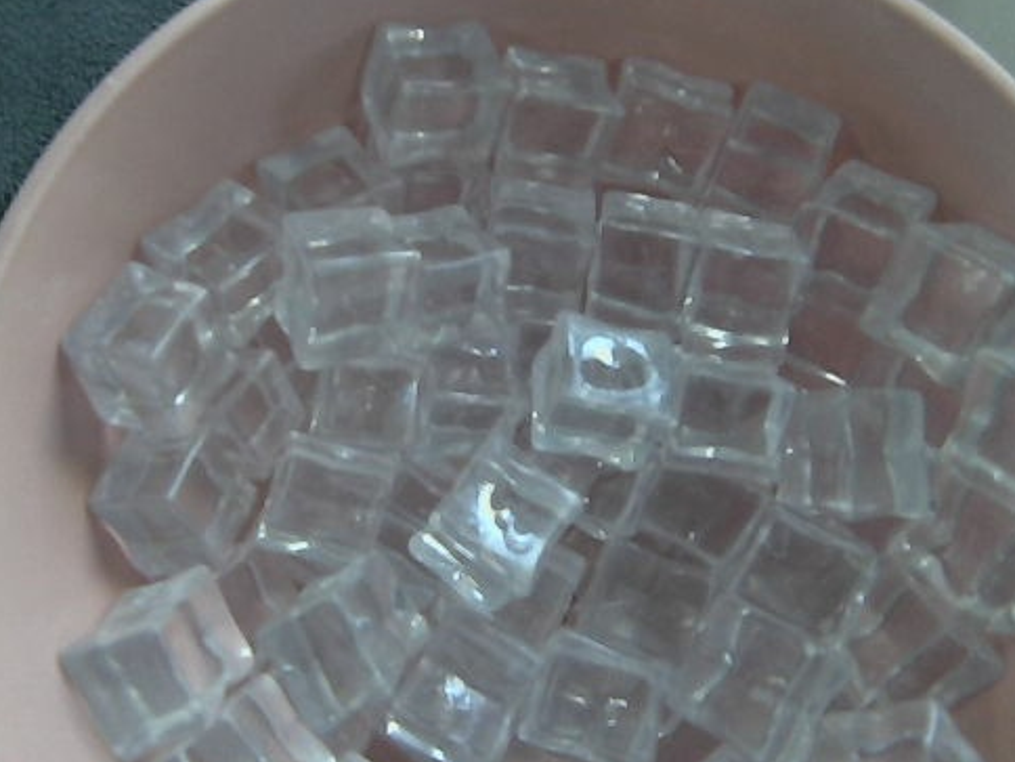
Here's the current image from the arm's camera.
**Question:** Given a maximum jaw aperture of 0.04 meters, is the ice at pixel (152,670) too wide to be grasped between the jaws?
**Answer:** no

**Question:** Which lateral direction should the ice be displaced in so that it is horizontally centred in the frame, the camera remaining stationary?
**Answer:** right

